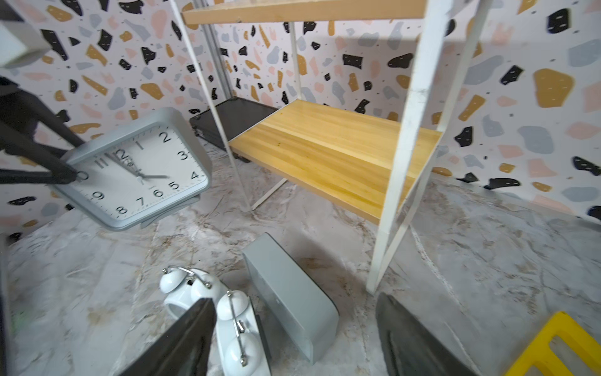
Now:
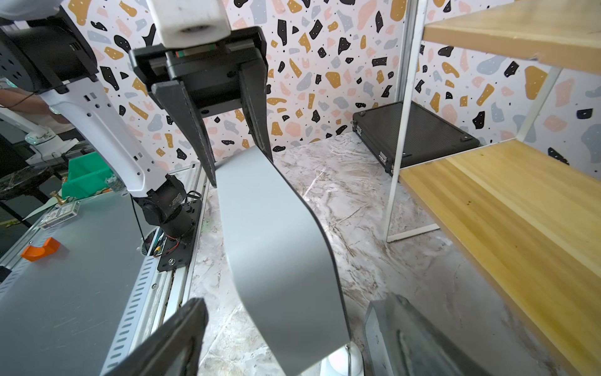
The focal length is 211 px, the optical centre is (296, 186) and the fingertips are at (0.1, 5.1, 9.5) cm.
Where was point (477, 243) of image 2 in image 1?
[288, 165]
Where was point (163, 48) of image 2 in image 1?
out of view
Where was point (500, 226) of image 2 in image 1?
[298, 149]
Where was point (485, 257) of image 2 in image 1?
[294, 170]
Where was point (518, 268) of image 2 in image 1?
[310, 167]
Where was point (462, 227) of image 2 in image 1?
[278, 160]
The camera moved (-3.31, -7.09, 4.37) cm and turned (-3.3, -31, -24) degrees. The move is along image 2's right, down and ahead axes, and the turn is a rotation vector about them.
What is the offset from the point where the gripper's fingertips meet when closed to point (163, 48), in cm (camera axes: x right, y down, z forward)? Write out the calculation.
Same point in image 1: out of view, so can't triangulate
Depth: about 14.9 cm
Right of the camera: about -9.4 cm
Down from the camera: about -9.1 cm
Offset = (right, down, depth) - fingertips = (-9.4, -9.1, 14.9) - (0.1, 5.1, 9.5) = (-9.5, -14.2, 5.4) cm
Between the fingers? no
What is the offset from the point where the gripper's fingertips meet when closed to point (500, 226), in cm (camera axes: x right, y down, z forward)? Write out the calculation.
Same point in image 1: (298, 149)
Lens distortion: small, but non-square pixels can throw off triangulation
Depth: about 23.1 cm
Right of the camera: about 22.5 cm
Down from the camera: about 4.1 cm
Offset = (right, down, depth) - fingertips = (22.5, 4.1, 23.1) - (0.1, 5.1, 9.5) = (22.4, -1.0, 13.6) cm
Between the fingers? no
